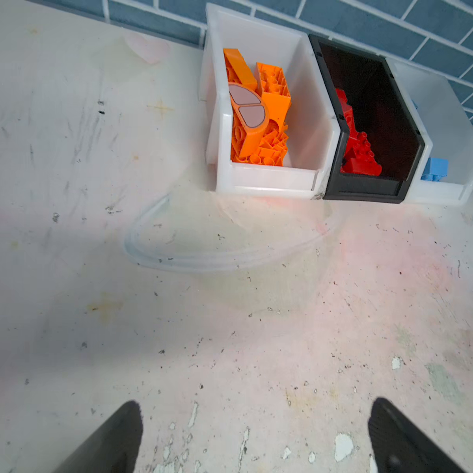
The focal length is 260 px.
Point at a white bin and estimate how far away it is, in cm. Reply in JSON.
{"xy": [267, 43], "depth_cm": 30.6}
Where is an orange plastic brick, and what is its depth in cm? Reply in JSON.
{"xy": [272, 89], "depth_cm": 29.2}
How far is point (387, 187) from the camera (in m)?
0.324
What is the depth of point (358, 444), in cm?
23.5
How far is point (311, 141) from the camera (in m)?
0.294
